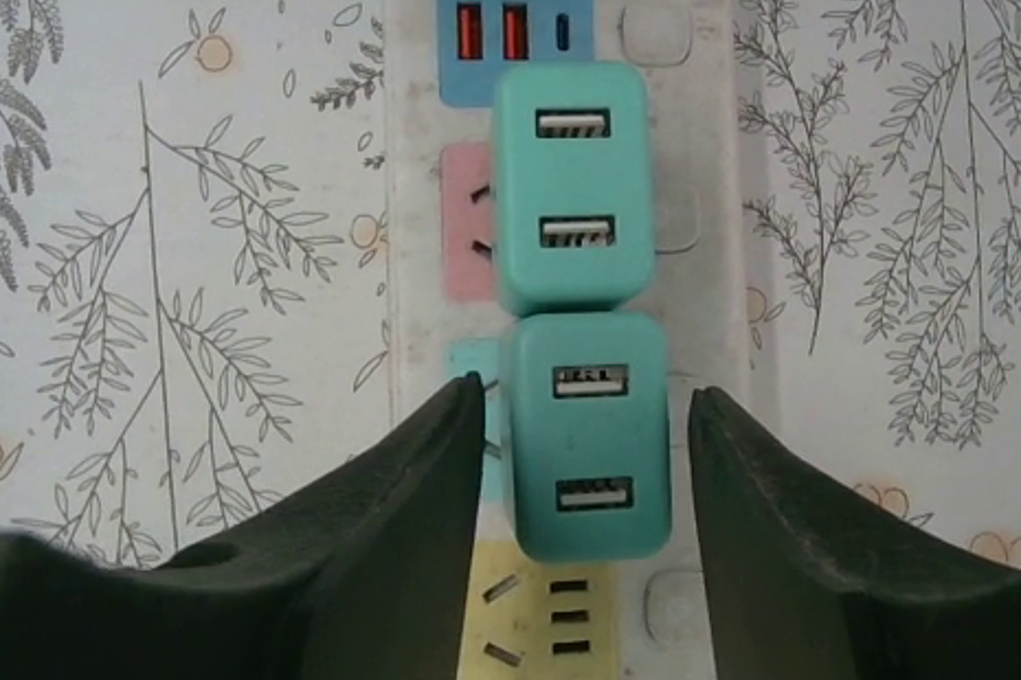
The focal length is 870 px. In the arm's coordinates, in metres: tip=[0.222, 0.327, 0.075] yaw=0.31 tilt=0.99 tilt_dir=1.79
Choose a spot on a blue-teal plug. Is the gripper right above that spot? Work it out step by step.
Blue-teal plug: pixel (582, 378)
Spot straight below the gripper: (584, 403)
Gap right in the picture ≈ -0.002 m
Gap up in the picture ≈ 0.004 m
Picture right, in the arm's axes = (cos(yaw), sin(yaw)) = (cos(0.31), sin(0.31)) = (0.952, 0.305)
Picture up, in the arm's axes = (-sin(yaw), cos(yaw)) = (-0.305, 0.952)
Move = gap right · picture right + gap up · picture up = -0.002 · (0.952, 0.305) + 0.004 · (-0.305, 0.952) = (-0.003, 0.003) m
Goal = tip + move = (0.222, 0.327) + (-0.003, 0.003) = (0.219, 0.330) m
Length of the move = √((-0.003)² + 0.003²) = 0.004 m
Lined up (within 0.02 m)? 0.004 < 0.02, so yes
